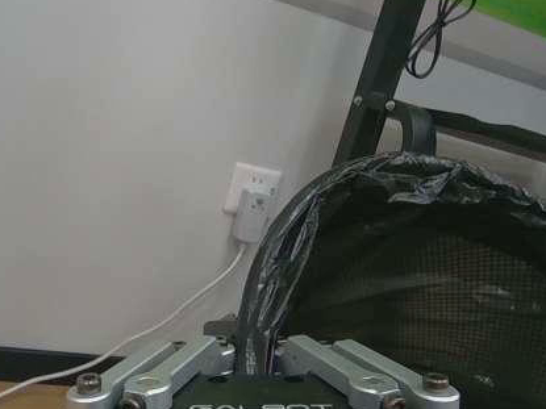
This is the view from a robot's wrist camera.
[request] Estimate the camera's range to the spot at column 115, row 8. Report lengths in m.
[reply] Somewhere near 0.708 m.
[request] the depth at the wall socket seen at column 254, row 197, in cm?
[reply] I'd estimate 83.8 cm.
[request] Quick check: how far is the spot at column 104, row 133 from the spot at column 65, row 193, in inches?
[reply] Straight line: 4.3 in.
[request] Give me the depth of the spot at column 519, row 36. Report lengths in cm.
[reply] I'd estimate 96.9 cm.
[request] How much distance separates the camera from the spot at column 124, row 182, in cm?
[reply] It's 78.3 cm away.
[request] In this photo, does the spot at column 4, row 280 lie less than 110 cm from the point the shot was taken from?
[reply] Yes
